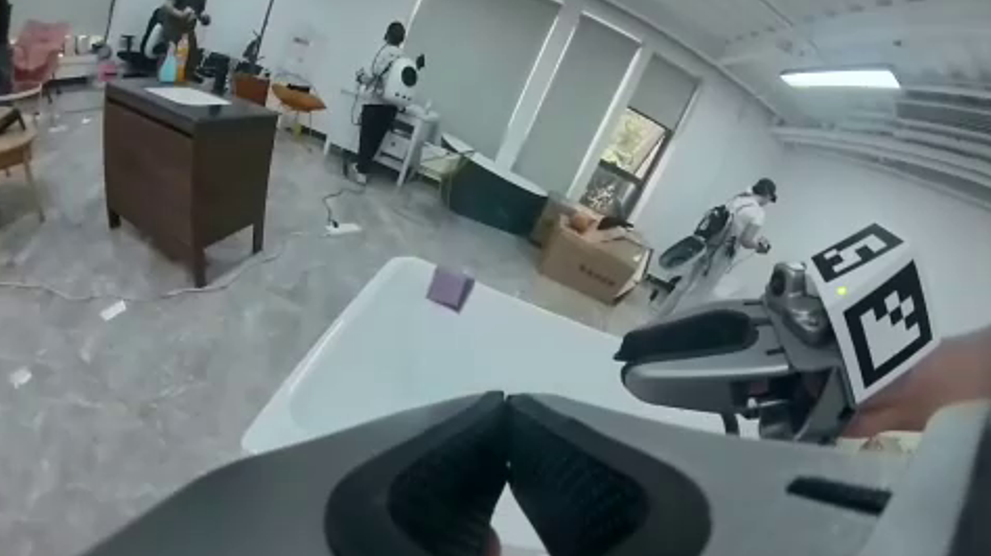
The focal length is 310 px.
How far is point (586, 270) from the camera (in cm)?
283.1
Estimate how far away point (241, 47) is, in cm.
318.9
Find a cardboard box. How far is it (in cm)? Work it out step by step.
Location: (598, 266)
Edge pixels: (551, 238), (641, 277)
Apparent size = √((641 − 551)² + (277 − 238)²) = 98 px
True size ≈ 90.1 cm
Distance from the camera = focal length × true size / apparent size = 310 × 90.1 / 98 = 285.0 cm
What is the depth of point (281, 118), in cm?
342.8
